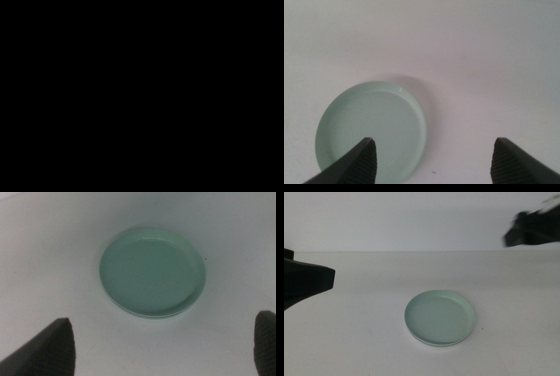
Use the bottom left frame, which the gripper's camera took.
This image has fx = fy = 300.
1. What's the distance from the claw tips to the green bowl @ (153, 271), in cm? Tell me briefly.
It's 43.4cm.
